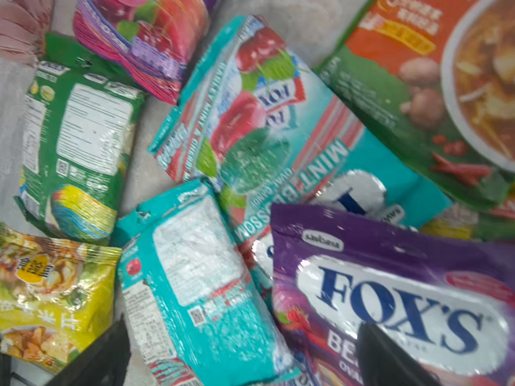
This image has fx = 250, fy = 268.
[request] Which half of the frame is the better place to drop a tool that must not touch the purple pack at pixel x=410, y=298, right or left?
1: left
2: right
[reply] 1: left
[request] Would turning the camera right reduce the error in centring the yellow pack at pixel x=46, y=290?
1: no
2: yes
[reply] 1: no
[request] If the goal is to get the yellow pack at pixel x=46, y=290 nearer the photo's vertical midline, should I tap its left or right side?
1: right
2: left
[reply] 2: left
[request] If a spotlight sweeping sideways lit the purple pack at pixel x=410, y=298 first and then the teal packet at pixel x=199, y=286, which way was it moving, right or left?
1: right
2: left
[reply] 2: left
